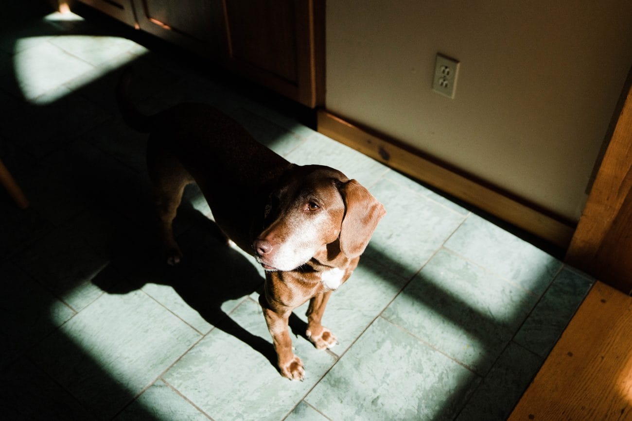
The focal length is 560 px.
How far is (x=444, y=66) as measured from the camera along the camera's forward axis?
2.39m

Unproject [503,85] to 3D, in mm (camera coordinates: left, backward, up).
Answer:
(-758, -2271, 506)

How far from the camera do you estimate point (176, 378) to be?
2.09m

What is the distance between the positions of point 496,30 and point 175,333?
5.65 feet

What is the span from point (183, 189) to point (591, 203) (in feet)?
5.33

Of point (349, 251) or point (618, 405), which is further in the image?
point (618, 405)

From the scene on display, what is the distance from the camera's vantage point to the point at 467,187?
2652 mm

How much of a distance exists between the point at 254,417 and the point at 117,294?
0.81m

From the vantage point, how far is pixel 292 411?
2.01 meters

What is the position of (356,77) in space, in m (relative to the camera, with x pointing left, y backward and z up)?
(-0.20, -2.78, 0.66)

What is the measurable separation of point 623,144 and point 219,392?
1.69 m

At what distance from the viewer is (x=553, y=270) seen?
2441mm

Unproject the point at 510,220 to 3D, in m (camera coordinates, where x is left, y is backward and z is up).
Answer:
(-0.90, -2.61, -0.05)

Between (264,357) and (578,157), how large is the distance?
57.7 inches

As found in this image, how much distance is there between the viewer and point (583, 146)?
2.20 meters

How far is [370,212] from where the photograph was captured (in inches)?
61.6

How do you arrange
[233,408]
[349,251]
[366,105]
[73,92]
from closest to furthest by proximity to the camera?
[349,251] → [233,408] → [366,105] → [73,92]

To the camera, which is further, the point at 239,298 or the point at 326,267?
the point at 239,298

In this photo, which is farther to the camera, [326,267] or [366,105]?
[366,105]

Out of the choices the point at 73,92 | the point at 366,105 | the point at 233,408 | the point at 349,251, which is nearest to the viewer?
the point at 349,251

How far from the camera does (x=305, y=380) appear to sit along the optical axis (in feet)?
6.84

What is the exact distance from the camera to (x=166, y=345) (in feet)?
7.20

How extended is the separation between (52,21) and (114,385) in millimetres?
2926
